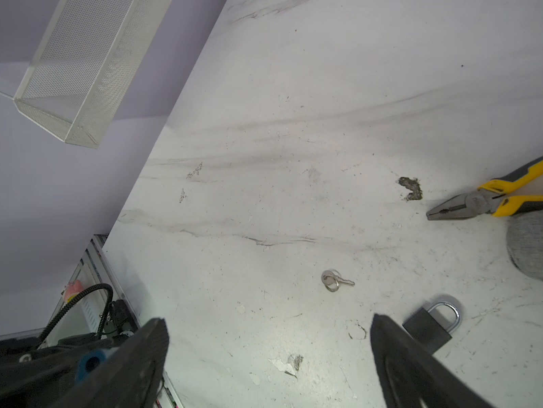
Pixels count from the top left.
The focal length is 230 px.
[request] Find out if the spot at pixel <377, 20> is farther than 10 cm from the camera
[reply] yes
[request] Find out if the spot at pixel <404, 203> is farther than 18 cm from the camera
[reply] yes
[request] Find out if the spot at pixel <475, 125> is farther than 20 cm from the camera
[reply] yes
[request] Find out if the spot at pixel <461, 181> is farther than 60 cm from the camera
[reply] no
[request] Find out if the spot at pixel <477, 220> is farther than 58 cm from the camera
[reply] no
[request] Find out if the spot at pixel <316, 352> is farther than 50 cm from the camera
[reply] no
